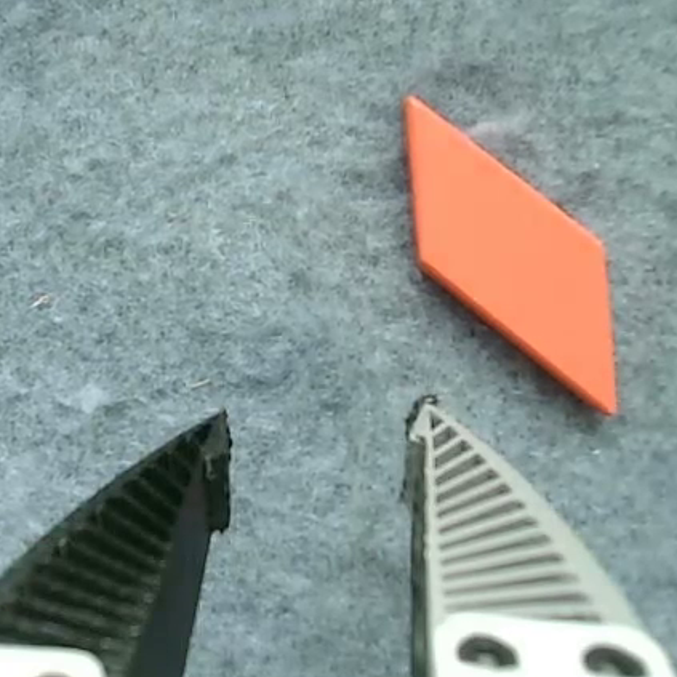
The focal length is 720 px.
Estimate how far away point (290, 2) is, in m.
0.160
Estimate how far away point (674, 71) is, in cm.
15.0
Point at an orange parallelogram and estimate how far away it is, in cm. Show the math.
Pixel: (495, 240)
Endpoints: (470, 306), (553, 203)
Size in the image = √((553 − 470)² + (306 − 203)²) = 132 px
Real size ≈ 2.6 cm
Depth = focal length × real size ÷ size in the image = 720 × 2.6 ÷ 132 = 14.2 cm
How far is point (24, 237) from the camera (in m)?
0.164
